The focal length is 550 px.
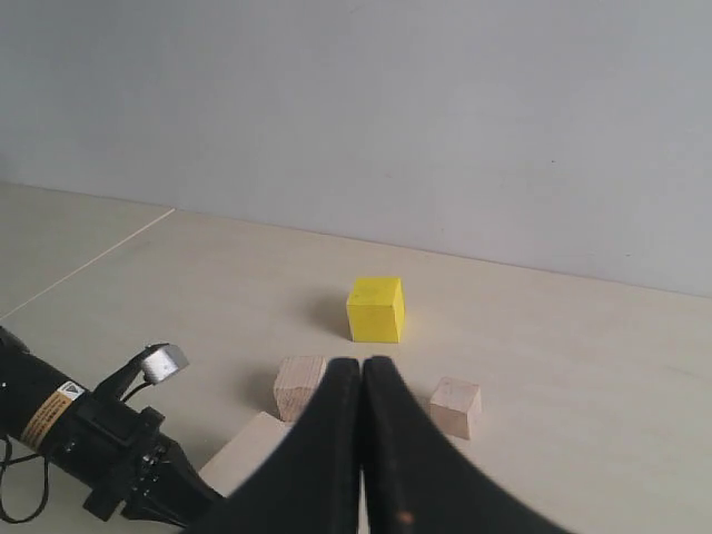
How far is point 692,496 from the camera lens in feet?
1.524

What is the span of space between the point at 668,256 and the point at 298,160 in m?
0.529

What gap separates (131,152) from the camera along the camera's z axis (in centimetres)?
107.4

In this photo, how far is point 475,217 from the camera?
2.513ft

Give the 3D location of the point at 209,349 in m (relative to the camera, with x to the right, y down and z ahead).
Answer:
(-0.190, 0.139, 0.723)

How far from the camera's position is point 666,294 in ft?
2.230

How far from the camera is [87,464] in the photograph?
0.418 m

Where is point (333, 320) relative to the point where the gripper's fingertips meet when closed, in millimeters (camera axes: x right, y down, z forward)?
(-30, 69, 615)

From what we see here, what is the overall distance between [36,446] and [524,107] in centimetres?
58.8

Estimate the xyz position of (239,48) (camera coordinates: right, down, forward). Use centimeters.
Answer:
(-16.8, -28.7, 80.6)

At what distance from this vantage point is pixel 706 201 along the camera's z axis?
0.606 metres

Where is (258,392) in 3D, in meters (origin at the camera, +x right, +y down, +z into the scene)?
(-0.112, 0.173, 0.645)

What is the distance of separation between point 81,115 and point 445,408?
929mm

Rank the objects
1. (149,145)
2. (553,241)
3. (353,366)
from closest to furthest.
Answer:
(353,366)
(553,241)
(149,145)

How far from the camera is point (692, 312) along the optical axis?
0.647 meters

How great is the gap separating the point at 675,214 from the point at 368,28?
1.392ft

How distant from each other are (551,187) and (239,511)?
2.232ft

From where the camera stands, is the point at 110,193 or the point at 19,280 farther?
the point at 110,193

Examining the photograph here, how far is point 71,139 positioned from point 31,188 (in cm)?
25.6

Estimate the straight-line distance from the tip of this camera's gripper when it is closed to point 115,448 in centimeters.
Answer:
37.2

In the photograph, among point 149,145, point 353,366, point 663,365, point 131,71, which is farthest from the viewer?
point 149,145

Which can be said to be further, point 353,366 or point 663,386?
point 663,386

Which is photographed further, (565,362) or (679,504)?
(565,362)

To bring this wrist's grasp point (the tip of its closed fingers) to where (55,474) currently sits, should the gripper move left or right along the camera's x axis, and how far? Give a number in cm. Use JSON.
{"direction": "left", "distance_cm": 31.9}

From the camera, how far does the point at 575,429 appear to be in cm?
53.8

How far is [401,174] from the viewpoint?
78.8 centimetres

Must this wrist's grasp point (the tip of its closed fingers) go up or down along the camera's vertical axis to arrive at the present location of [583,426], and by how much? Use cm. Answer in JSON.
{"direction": "down", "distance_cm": 14.4}
